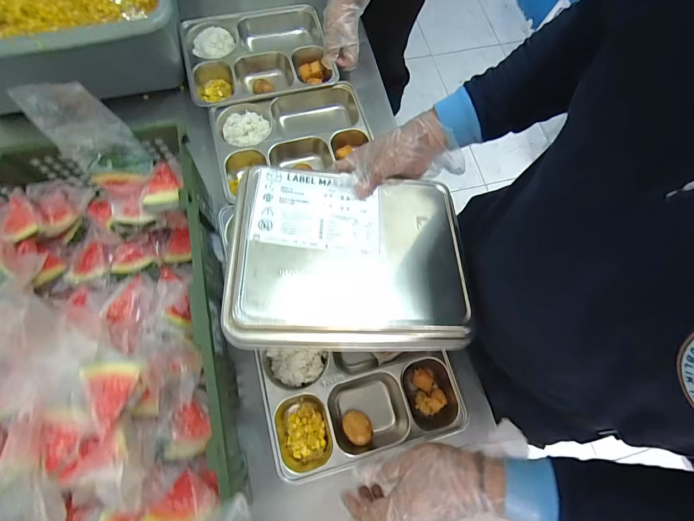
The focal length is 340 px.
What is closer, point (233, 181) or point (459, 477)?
point (459, 477)

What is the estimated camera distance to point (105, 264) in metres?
0.493

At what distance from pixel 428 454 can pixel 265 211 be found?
12.66 inches

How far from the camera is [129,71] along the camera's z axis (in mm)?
611

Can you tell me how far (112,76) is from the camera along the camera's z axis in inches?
24.07

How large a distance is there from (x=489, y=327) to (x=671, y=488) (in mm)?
207

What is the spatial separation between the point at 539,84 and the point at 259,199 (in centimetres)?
34.7

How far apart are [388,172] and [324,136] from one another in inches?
9.84

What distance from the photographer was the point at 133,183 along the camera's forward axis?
1.657 ft

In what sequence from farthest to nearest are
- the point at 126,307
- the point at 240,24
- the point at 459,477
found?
the point at 240,24 → the point at 126,307 → the point at 459,477

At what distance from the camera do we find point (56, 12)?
0.662m

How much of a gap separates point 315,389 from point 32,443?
30.9 centimetres

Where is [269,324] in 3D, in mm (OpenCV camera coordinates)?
(-77, 64, 342)

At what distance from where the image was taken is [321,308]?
0.362 meters

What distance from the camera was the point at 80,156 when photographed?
47.0cm

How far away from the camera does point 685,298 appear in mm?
181

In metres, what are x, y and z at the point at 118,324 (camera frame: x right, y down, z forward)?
(-0.300, 0.085, 0.450)

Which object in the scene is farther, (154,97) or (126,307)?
(154,97)

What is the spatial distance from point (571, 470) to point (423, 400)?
208mm

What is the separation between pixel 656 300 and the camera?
19.6 cm

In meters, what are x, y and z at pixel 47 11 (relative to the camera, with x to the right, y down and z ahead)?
(-0.572, -0.476, 0.655)

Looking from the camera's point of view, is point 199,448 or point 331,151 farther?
point 331,151

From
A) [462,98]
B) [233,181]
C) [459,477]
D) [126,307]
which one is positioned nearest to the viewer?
[459,477]
